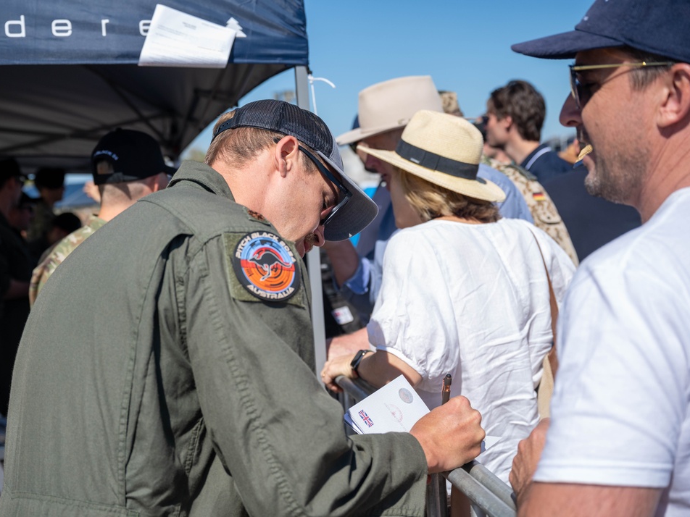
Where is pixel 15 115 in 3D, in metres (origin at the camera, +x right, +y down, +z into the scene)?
(-3.07, -1.33, 5.75)

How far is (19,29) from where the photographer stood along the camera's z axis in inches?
99.6

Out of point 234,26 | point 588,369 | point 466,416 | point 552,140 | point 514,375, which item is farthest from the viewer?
point 552,140

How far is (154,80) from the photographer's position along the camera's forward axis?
5.17m

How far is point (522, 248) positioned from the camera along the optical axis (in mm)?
2252

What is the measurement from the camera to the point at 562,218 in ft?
12.6

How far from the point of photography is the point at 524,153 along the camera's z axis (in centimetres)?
512

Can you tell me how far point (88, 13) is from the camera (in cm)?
257

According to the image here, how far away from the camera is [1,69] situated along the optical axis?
4.44m

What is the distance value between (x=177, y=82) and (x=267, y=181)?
4.06 meters

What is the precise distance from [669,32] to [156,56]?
2100mm

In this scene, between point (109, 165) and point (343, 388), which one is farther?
point (109, 165)

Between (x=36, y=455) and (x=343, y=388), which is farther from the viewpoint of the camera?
(x=343, y=388)

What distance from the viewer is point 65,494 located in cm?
126

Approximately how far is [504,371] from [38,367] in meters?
1.46

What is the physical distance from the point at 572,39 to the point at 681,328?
637 mm

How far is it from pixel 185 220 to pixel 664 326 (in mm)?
891

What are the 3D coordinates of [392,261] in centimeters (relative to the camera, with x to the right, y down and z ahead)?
(16, 1, 212)

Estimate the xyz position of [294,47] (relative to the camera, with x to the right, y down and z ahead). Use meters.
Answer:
(-0.23, -0.96, 2.81)

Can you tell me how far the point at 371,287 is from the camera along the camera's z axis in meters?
3.55

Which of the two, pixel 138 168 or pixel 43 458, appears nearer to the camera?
pixel 43 458

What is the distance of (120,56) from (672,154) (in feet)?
7.40

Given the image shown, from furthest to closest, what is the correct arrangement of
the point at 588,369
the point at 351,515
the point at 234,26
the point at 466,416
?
the point at 234,26 > the point at 466,416 > the point at 351,515 > the point at 588,369
